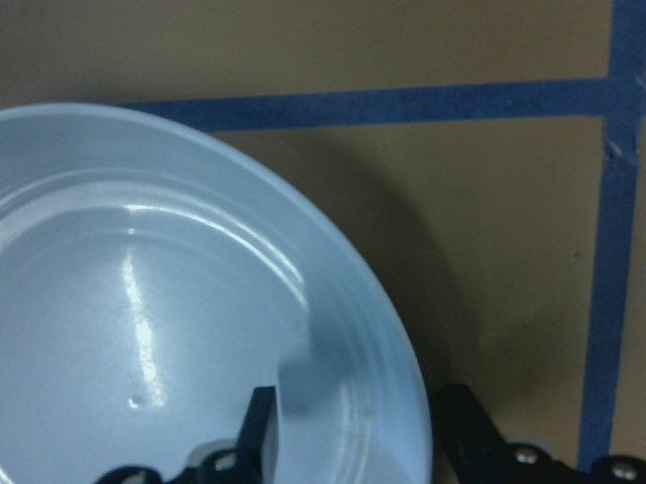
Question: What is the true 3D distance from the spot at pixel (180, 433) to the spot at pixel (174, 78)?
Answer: The real-world distance between the spot at pixel (180, 433) and the spot at pixel (174, 78) is approximately 12.0 cm.

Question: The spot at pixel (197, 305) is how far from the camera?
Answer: Looking through the camera, the spot at pixel (197, 305) is about 15.4 cm away.

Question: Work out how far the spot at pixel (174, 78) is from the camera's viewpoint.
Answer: The camera sees the spot at pixel (174, 78) at a depth of 14.4 cm.

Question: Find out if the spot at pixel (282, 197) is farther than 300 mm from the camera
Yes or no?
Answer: No.

